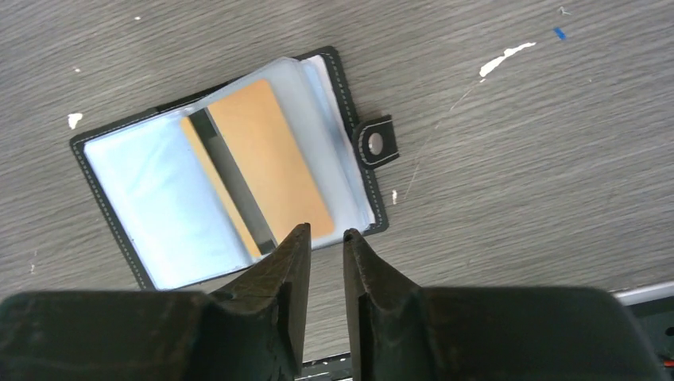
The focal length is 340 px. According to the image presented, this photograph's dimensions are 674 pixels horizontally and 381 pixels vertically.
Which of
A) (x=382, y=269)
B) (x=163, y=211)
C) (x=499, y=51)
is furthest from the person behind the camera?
(x=163, y=211)

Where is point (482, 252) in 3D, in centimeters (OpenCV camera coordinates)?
(8.8, 3.4, 20.3)

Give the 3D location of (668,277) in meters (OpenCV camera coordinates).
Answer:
(0.200, 0.049, 0.202)

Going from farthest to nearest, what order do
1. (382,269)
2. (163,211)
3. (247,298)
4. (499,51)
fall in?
(163,211) > (499,51) > (382,269) > (247,298)

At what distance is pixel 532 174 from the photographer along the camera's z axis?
0.19 metres

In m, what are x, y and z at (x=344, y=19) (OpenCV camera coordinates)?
(0.006, -0.088, 0.170)

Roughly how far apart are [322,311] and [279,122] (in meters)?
0.12

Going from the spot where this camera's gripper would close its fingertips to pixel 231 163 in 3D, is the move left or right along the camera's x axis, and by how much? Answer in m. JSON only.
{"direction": "left", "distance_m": 0.050}

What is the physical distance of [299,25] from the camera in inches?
6.77

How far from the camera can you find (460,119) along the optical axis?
0.596 ft

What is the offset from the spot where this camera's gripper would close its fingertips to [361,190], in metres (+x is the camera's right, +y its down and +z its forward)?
(0.019, -0.021, 0.043)

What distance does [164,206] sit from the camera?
0.634 ft

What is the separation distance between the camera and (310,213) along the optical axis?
188 millimetres

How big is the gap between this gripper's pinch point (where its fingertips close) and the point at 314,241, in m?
0.05

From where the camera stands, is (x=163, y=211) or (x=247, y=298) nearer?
(x=247, y=298)

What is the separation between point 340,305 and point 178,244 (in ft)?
0.34

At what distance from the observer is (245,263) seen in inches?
7.97

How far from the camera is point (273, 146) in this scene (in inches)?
7.00

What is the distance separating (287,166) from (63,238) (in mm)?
153

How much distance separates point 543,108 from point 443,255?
0.10 m

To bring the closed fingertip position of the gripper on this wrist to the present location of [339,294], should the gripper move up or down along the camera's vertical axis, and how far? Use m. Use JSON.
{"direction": "down", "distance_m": 0.044}

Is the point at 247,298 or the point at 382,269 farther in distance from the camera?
the point at 382,269

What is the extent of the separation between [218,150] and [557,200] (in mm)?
189

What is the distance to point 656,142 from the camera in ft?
0.59

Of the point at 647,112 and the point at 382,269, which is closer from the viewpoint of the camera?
the point at 382,269

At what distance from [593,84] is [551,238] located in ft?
0.28

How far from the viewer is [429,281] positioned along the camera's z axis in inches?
8.24
